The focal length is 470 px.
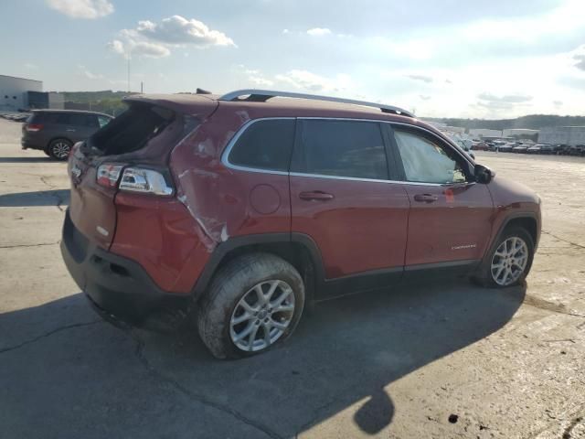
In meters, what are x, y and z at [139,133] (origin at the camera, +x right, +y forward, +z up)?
(-1.05, 3.20, 0.58)

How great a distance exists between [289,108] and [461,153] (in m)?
1.95

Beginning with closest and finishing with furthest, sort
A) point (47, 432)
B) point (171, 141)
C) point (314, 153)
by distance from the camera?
point (47, 432) < point (171, 141) < point (314, 153)

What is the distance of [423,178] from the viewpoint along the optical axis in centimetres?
412

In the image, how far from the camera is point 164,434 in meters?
2.52

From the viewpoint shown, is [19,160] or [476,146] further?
[476,146]

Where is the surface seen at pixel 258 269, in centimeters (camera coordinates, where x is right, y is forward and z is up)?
(-23, 316, -34)

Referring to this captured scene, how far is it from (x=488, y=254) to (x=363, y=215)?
1.83 meters

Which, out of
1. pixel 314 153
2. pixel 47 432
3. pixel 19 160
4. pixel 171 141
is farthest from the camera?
pixel 19 160

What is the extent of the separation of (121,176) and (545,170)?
29.0 metres

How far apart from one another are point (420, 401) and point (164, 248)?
1867 millimetres

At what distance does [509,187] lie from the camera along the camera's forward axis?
189 inches

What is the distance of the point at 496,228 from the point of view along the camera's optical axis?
15.3 ft

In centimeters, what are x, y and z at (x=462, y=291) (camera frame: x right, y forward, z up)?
(180, 494, -76)

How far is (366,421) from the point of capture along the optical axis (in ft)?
8.96

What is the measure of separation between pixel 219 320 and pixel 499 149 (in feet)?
242

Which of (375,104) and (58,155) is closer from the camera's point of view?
(375,104)

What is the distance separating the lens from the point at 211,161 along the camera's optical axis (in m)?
2.98

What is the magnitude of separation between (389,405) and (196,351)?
1.41 meters

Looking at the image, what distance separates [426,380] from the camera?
3193mm

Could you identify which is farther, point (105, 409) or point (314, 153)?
point (314, 153)

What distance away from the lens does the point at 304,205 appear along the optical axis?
3.30 m

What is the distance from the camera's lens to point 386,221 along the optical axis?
3.78 meters
